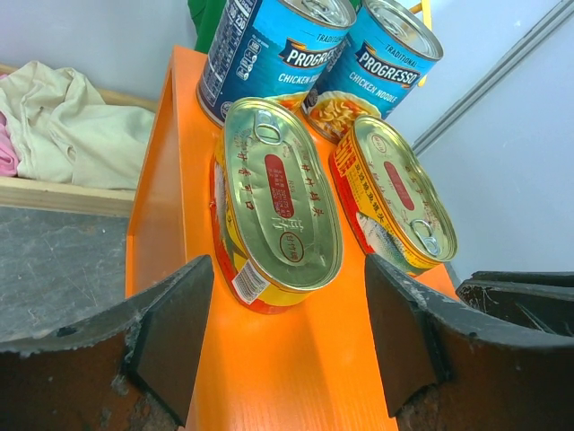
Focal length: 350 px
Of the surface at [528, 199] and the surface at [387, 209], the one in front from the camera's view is the surface at [387, 209].
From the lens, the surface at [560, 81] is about 769 millimetres away.
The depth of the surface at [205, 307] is 136 millimetres.
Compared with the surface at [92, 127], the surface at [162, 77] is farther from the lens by 98 millimetres.
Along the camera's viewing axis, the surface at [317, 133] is 343 millimetres out.
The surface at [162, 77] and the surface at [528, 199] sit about 838 millimetres from each other.
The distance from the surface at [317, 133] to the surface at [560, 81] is 745 millimetres.
